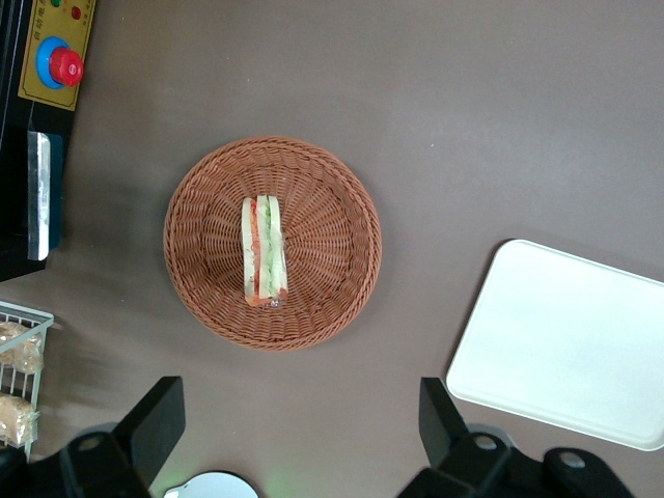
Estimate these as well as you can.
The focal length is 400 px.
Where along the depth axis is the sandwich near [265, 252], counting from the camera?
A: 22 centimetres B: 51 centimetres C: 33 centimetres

B

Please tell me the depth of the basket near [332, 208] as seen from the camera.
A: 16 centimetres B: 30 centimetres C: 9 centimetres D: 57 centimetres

D

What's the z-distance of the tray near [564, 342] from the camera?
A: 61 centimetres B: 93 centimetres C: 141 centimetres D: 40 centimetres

A

